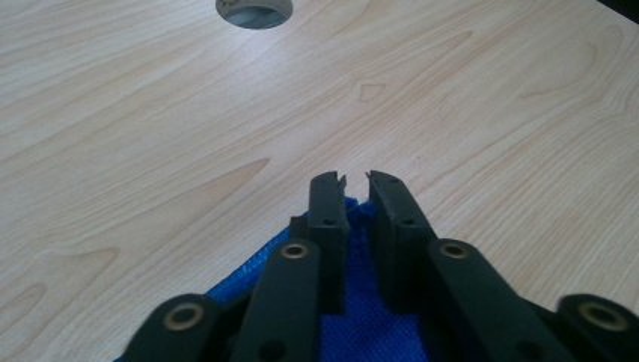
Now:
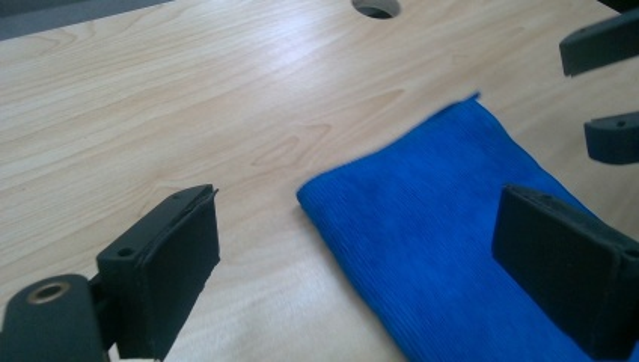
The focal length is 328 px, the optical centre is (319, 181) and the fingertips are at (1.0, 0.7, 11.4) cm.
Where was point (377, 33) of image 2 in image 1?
[246, 55]
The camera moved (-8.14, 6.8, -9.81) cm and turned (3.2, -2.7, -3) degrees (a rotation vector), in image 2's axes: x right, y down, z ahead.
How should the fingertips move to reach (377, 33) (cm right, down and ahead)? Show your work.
In image 1: (246, 55)
Lens distortion: small
Without the rotation = (246, 55) rotated by (-3.2, 2.7, 3) degrees = (269, 73)
Shift in x = 269 - 377 = -108 px
Pixels from centre = 269 - 319 = -50 px
Depth = (focal length * move right - pixels from centre * move ahead) / shift = (328 * (-8.14) - (-50) * (-9.81)) / (-108) = (-2669.92 - 490.5) / (-108) = -3160.42 / (-108) = 29.3 cm
Right of the camera = (x - centre x) * depth / focal length = (377 - 319) * 29.3 / 328 = 5.2 cm
Down from the camera = (y - centre y) * depth / focal length = (33 - 181) * 29.3 / 328 = -13.2 cm
From the fingertips = (right, down, depth) - fingertips = (5.2, -13.2, 29.3) - (1.0, 0.7, 11.4) = (4.2, -13.9, 17.9) cm
Is that point where the fingertips would close? no
